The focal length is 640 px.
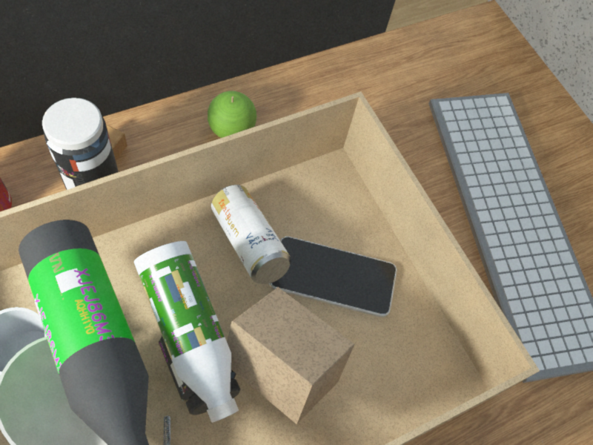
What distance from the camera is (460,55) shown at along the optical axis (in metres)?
1.037

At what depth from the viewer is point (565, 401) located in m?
0.790

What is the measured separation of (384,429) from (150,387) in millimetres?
277

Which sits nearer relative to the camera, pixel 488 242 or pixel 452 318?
pixel 452 318

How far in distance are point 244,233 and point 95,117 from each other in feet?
0.715

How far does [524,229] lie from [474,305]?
0.641ft

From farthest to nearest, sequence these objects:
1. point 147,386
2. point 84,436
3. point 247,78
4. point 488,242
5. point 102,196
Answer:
1. point 247,78
2. point 488,242
3. point 102,196
4. point 84,436
5. point 147,386

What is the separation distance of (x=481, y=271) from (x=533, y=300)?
0.246 ft

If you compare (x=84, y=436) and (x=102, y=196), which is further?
(x=102, y=196)

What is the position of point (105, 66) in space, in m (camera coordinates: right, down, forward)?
(-0.359, -0.294, 1.201)

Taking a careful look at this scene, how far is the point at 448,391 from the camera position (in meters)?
0.778

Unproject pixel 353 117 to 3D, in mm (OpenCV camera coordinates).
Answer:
(77, -142, 860)

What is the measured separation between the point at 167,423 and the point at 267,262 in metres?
0.212

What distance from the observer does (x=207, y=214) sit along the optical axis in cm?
85.2

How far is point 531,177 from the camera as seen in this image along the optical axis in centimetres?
92.0

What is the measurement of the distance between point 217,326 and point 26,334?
9.95 inches

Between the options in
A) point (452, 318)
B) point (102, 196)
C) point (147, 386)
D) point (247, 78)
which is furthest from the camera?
point (247, 78)

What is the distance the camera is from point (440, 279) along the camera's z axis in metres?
0.796

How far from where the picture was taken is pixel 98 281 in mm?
644

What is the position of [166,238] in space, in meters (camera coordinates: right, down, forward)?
(-0.169, 0.021, 0.830)

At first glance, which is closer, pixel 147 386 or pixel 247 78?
pixel 147 386

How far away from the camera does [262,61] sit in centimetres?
140.0

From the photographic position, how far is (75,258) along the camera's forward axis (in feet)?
2.124
